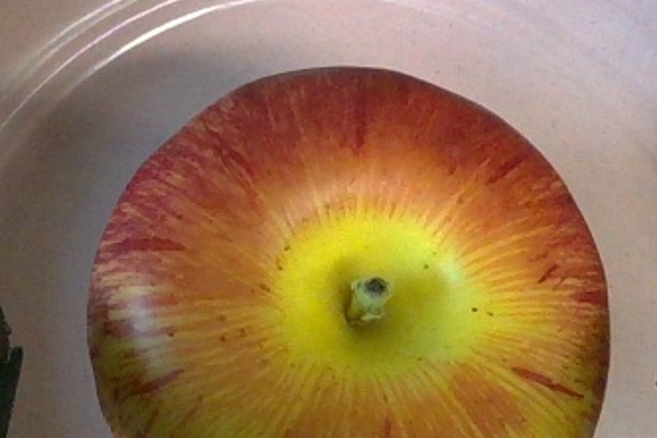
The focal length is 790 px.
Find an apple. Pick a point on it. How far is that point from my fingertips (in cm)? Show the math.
Where the fingertips would meet: at (320, 307), depth ≈ 10.2 cm
Apple: at (346, 316), depth ≈ 9.5 cm
Forward = object depth - fingertip depth = 9.5 - 10.2 = -0.7 cm
Right of the fingertips ≈ 0.3 cm
Down from the fingertips ≈ 0.0 cm
Distance = sqrt(forward^2 + right^2 + down^2) = sqrt((-0.7)^2 + 0.3^2 + 0.0^2) = 0.8 cm
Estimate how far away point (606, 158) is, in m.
0.165
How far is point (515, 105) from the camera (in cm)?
17.2
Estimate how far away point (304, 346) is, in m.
0.094
